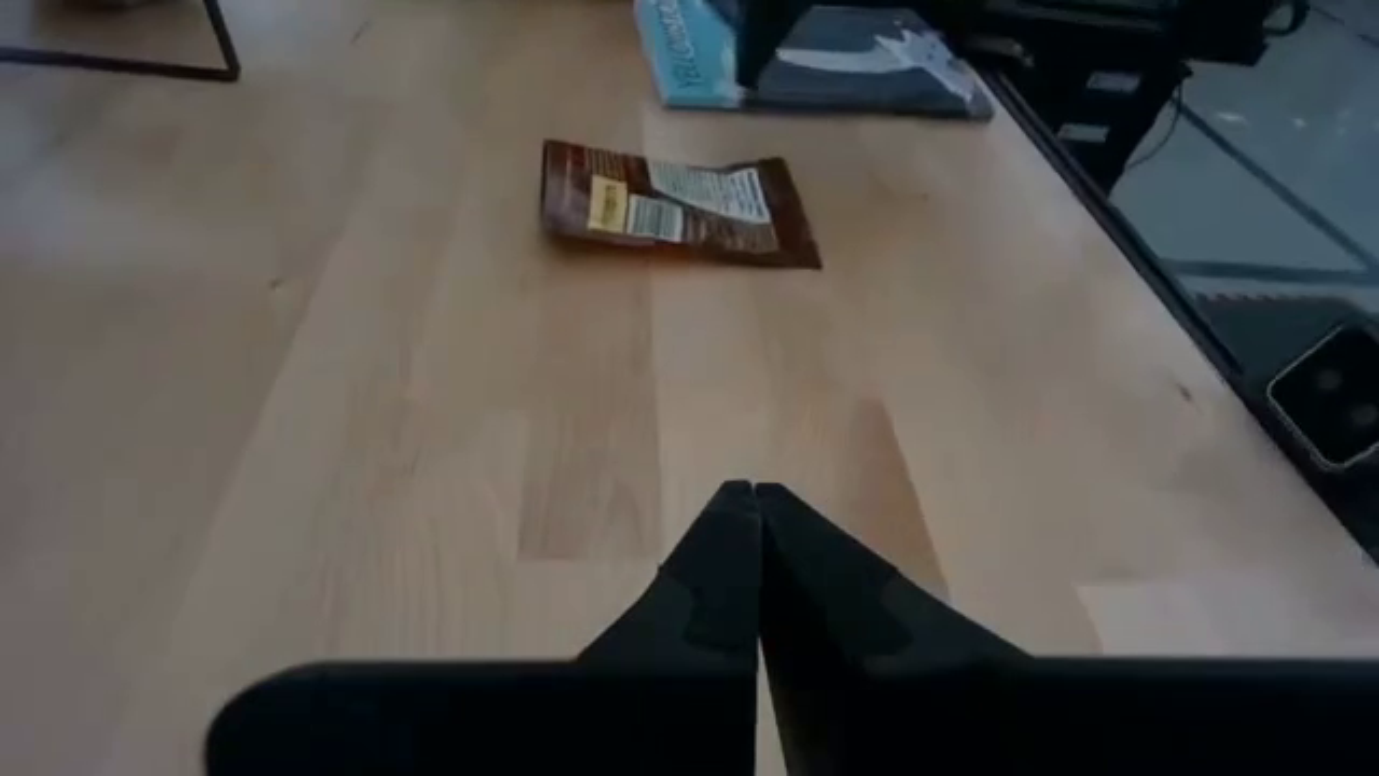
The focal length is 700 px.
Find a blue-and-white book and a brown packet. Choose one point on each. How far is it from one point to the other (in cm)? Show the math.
Blue-and-white book: at (865, 61), depth ≈ 47.0 cm
Brown packet: at (619, 197), depth ≈ 31.4 cm
Offset across the image ≈ 20.3 cm
Depth offset = 47.0 − 31.4 = 15.6 cm
Total distance = √(offset across the image² + depth offset²) = √(20.3² + 15.6²) = 25.6 cm
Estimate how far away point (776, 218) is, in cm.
33.7
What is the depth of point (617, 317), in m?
0.276
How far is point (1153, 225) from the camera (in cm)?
200.8
